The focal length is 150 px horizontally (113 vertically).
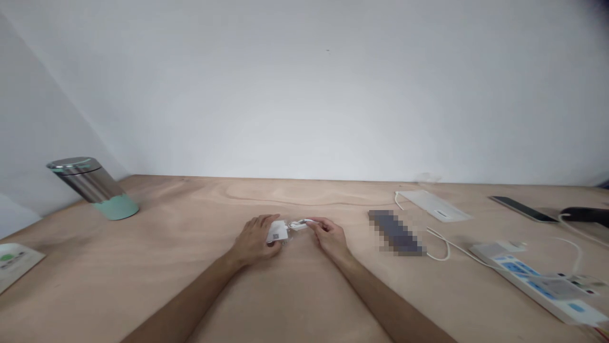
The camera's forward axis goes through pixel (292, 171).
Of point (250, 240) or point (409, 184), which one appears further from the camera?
point (409, 184)

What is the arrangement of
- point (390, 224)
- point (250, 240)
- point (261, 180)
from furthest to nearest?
1. point (261, 180)
2. point (390, 224)
3. point (250, 240)

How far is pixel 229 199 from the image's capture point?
51.7 cm

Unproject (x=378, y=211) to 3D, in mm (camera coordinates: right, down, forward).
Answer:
(284, 173, 494)

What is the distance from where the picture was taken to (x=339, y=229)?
359 mm

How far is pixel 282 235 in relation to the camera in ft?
1.253

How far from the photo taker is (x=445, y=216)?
1.732ft

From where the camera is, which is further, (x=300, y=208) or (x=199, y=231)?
(x=300, y=208)

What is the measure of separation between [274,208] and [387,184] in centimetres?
56.3

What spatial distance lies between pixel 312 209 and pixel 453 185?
2.528ft

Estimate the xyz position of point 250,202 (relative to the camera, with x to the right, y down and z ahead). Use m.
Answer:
(-0.143, 0.136, 0.512)

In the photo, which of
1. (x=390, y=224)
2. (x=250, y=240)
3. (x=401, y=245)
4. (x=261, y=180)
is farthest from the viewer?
(x=261, y=180)

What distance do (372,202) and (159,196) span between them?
76.7 cm

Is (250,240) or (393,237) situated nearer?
(250,240)

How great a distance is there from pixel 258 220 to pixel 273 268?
131 millimetres

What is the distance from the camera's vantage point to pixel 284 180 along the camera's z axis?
2.300 feet

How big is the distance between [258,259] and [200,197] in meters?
0.344

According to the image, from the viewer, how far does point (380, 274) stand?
1.060 ft

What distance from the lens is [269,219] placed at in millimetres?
366

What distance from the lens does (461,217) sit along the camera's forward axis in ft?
1.737

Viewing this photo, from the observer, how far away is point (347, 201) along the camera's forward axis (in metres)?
0.561

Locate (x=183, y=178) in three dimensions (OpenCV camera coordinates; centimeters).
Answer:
(-46.2, 3.8, 63.9)

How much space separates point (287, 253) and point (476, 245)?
54.1cm
